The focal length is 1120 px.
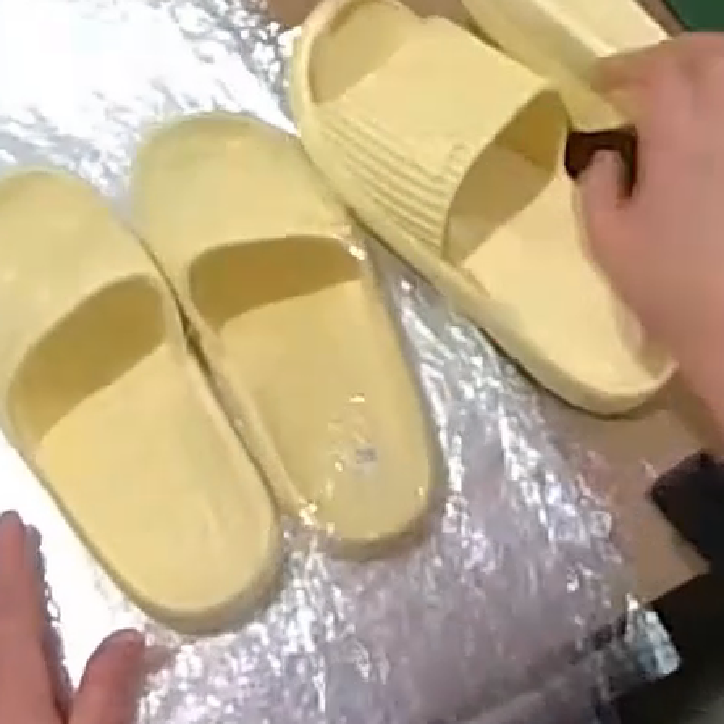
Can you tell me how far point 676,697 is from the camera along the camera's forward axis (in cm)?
74.7

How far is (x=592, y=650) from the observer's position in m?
0.491

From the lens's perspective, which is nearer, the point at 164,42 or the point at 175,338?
the point at 175,338

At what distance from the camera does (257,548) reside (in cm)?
51.1

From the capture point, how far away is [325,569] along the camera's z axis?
0.532 m

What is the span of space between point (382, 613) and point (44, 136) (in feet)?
1.044

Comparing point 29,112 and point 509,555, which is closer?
point 509,555

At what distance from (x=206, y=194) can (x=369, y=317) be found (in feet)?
0.345

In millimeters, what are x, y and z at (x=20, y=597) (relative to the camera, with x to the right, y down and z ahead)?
(-152, 105, 491)

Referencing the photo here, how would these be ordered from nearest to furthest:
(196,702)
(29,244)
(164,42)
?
(196,702)
(29,244)
(164,42)

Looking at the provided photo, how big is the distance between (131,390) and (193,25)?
230 millimetres

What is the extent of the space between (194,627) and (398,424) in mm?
137

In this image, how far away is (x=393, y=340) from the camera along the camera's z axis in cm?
55.8

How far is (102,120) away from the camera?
2.041 ft

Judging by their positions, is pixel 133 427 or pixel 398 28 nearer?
pixel 133 427

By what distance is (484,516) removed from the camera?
1.796 feet

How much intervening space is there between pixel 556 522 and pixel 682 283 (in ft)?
0.438

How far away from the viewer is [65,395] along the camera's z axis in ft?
1.717

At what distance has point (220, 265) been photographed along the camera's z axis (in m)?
0.526

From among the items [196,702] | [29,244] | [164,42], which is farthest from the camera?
[164,42]

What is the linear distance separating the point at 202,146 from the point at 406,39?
0.394 feet

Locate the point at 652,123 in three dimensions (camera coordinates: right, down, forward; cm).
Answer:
(12.7, -10.4, 49.5)

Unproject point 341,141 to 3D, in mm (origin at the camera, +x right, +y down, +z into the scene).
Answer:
(-10, -112, 569)
